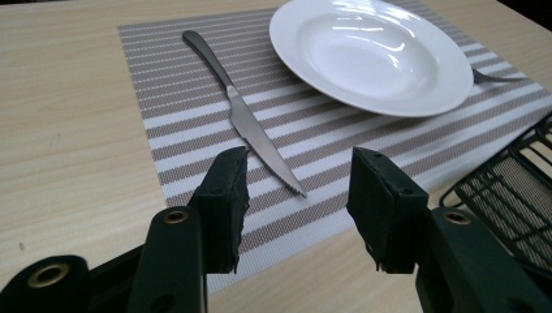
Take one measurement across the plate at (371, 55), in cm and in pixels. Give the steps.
Physical size ~ 20.5 cm
Opposite edges: (271, 21), (471, 88)
Size in the image = sqrt((471 - 271)**2 + (88 - 21)**2) = 211 px
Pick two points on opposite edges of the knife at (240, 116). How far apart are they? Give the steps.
Physical size ~ 2.1 cm
Opposite edges: (230, 123), (249, 111)
Size in the image = sqrt((249 - 230)**2 + (123 - 111)**2) = 22 px
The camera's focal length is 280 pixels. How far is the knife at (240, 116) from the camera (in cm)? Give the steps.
Distance from the camera = focal length * physical size / size in the image = 280 * 2.1 / 22 = 26.7 cm
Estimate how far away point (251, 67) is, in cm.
29.6
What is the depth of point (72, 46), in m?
0.280
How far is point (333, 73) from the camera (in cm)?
29.7
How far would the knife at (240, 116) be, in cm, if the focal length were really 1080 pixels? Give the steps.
Distance from the camera = focal length * physical size / size in the image = 1080 * 2.1 / 22 = 103.1 cm
